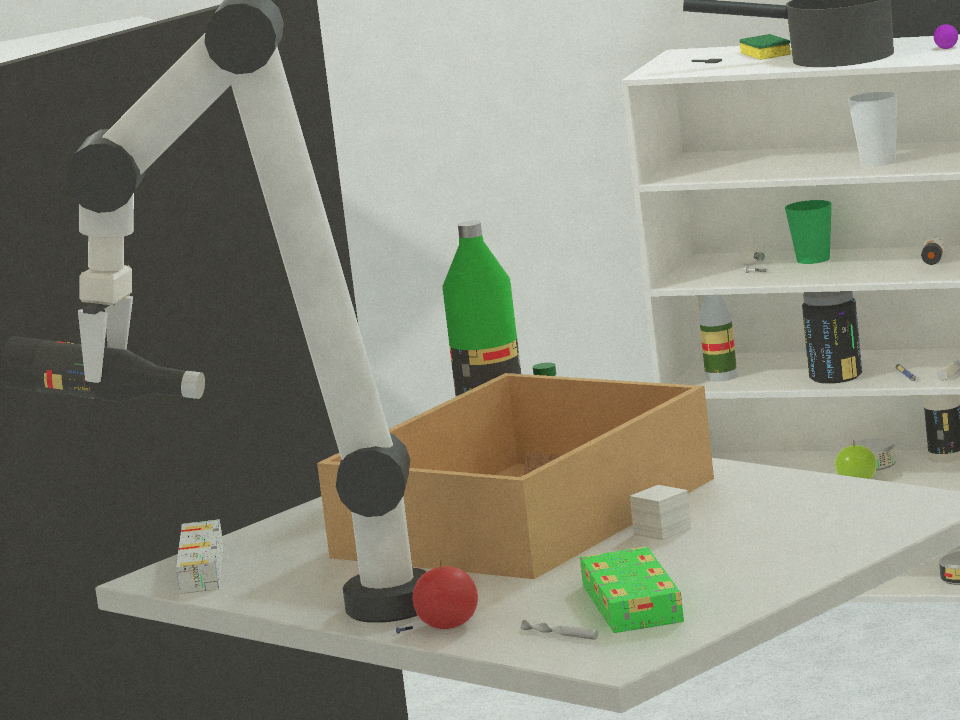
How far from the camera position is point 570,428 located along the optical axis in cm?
481.2

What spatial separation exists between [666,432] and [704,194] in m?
1.906

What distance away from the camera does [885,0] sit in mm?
6120

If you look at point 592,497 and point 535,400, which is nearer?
point 592,497

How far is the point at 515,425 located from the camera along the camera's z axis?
15.950ft

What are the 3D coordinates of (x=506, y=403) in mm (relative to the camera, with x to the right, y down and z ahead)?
(34, 56, 4848)

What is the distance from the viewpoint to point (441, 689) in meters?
6.138

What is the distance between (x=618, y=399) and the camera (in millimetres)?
4756

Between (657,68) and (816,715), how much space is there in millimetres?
1147

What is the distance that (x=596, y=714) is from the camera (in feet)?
19.484

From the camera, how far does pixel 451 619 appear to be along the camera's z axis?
4239mm

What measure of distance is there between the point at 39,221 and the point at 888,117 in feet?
6.093

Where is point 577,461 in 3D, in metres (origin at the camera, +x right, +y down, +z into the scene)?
(0.115, 0.119, 4.467)

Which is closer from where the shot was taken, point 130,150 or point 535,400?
point 130,150

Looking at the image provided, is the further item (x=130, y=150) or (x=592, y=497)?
(x=592, y=497)

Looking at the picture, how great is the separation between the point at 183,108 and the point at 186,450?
0.900 m

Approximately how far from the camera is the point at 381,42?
729.5 cm

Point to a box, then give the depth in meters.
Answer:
(199, 556), 4.529 meters
